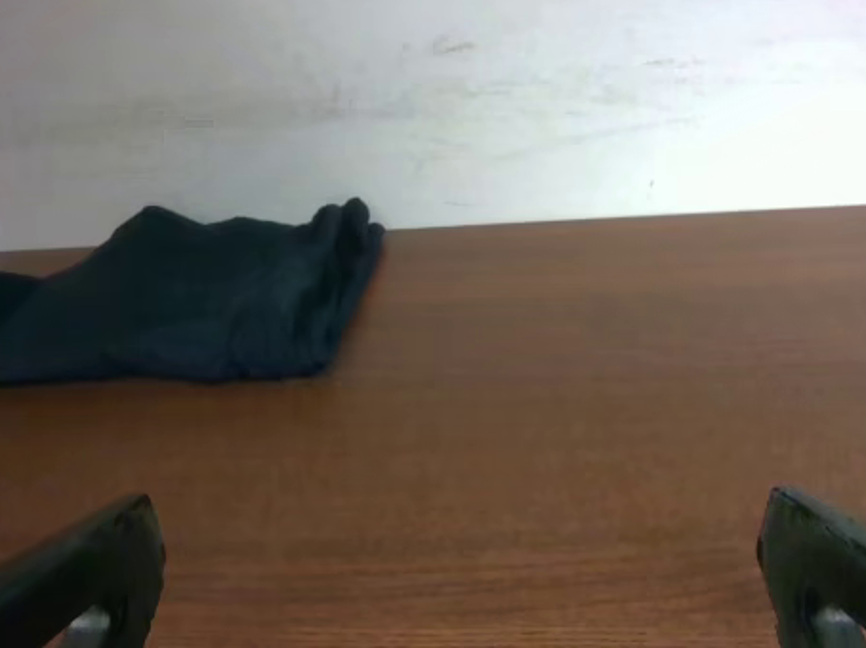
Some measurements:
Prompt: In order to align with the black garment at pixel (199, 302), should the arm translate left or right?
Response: Left.

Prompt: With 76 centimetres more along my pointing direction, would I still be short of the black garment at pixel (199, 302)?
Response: No.

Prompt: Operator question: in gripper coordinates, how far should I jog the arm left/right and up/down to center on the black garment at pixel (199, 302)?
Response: Left by 20.9 centimetres, down by 13.8 centimetres.

